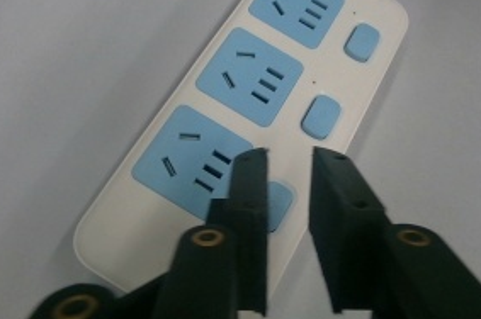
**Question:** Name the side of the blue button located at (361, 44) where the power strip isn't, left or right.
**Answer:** right

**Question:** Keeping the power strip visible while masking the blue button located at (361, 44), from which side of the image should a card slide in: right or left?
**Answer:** right

